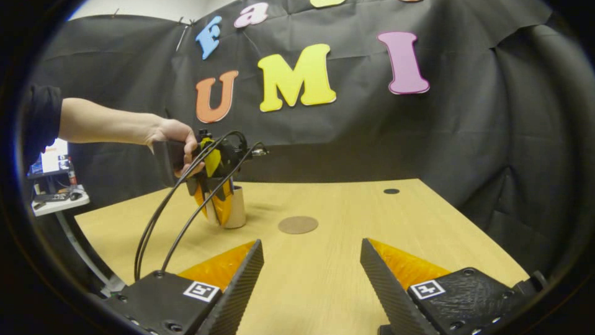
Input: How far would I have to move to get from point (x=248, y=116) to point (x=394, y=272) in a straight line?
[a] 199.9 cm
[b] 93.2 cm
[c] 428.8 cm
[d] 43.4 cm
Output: b
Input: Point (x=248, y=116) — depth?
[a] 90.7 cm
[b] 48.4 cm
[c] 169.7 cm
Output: a
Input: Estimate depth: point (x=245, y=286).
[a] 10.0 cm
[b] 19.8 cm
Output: a
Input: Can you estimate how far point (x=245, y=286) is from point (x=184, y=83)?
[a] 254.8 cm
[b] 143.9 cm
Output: b
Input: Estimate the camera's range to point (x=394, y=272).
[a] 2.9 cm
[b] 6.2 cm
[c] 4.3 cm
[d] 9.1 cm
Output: d
